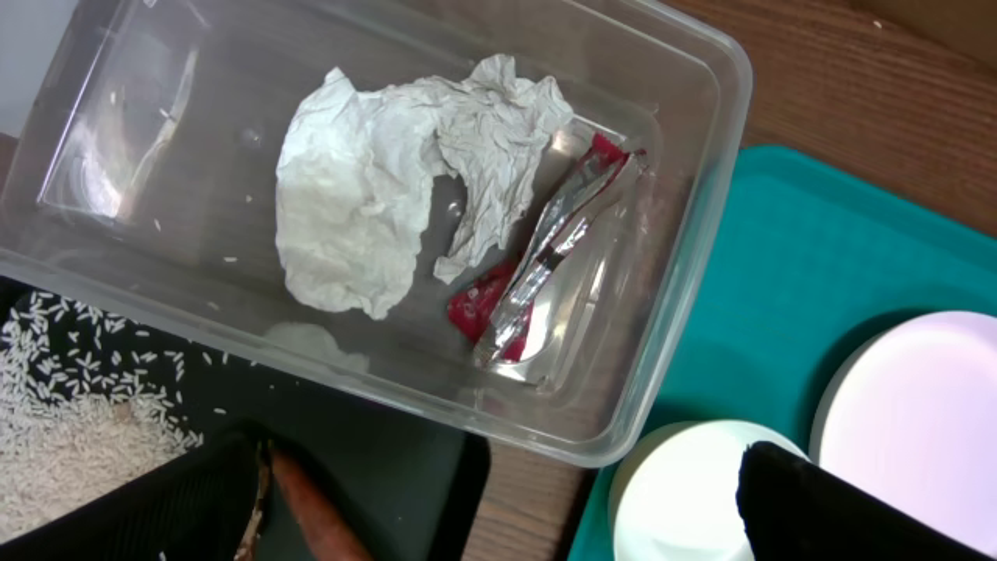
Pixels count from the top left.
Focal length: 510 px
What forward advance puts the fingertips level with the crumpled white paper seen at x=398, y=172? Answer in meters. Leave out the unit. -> 0.195
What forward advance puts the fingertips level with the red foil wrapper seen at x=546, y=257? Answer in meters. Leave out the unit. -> 0.178
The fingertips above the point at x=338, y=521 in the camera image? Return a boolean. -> true
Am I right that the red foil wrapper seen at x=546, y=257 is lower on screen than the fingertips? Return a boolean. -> false
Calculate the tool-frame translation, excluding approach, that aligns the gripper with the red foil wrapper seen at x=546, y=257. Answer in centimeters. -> 2.5 right, then 3.5 down
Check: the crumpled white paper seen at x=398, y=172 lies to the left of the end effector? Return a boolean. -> true
